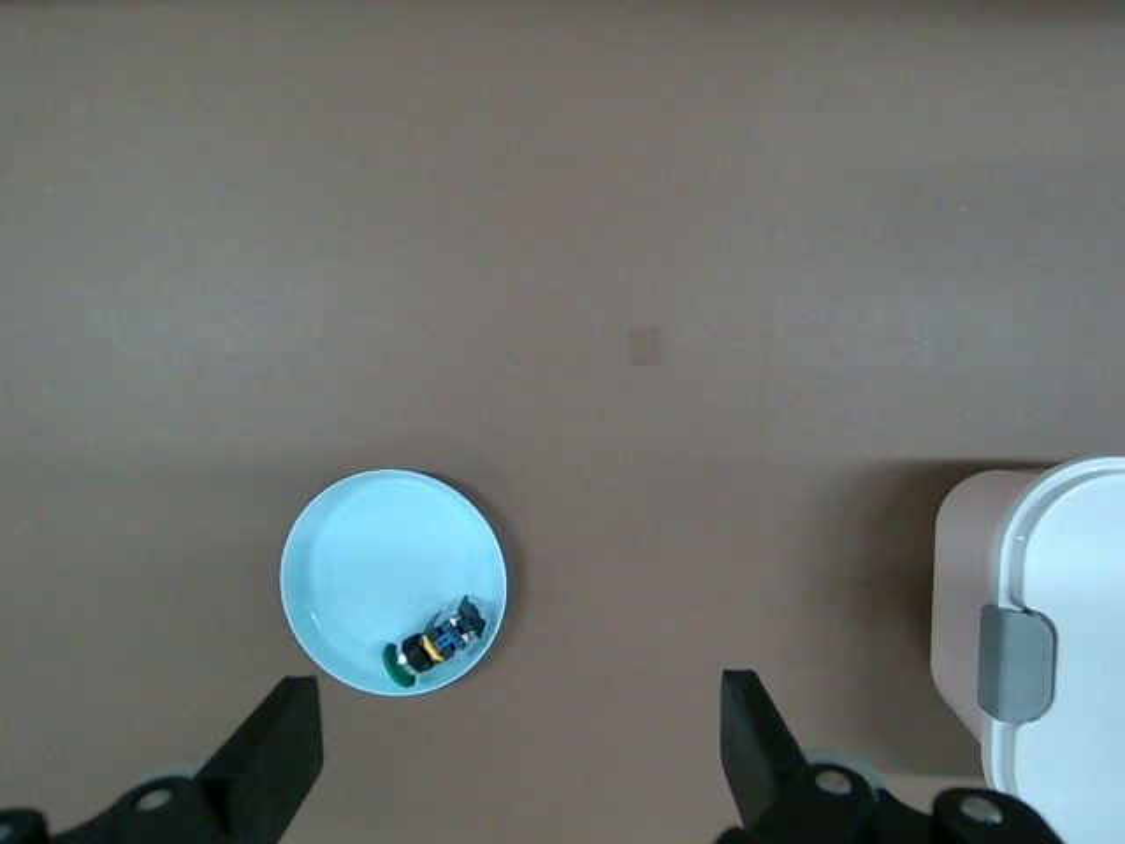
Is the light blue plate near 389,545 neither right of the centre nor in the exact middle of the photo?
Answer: Yes.
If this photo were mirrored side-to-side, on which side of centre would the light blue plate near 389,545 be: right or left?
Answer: Right.
